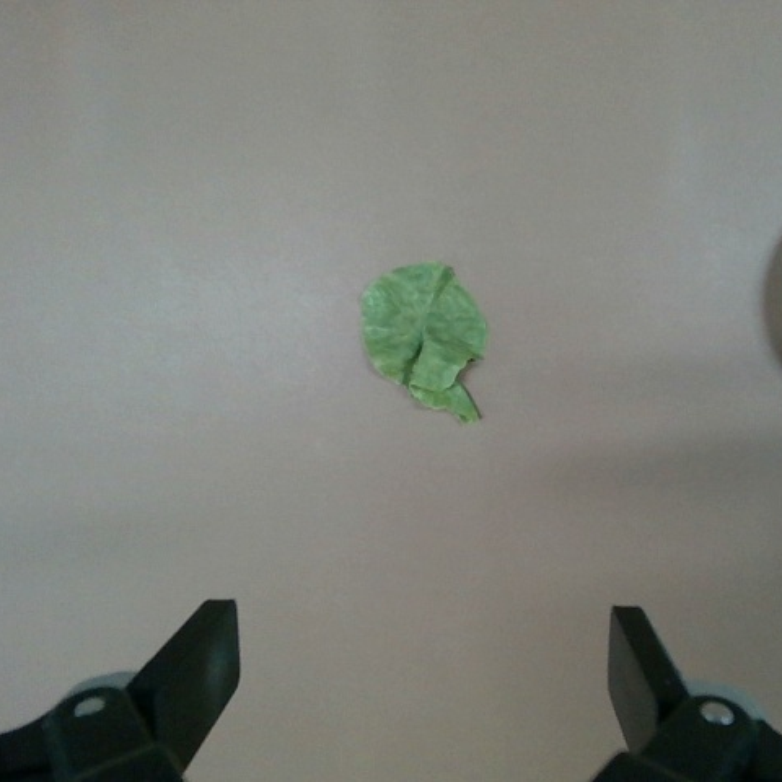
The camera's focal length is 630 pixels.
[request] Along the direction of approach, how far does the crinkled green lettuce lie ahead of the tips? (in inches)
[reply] 15.9
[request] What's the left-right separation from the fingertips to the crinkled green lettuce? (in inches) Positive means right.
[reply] -1.0
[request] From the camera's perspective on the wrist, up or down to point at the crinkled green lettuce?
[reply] up
